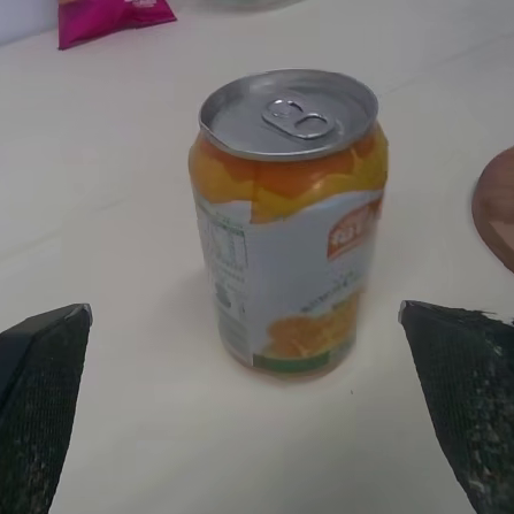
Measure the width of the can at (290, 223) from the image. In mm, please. roughly 56mm
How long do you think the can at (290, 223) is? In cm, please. roughly 11cm
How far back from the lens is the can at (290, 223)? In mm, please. roughly 128mm
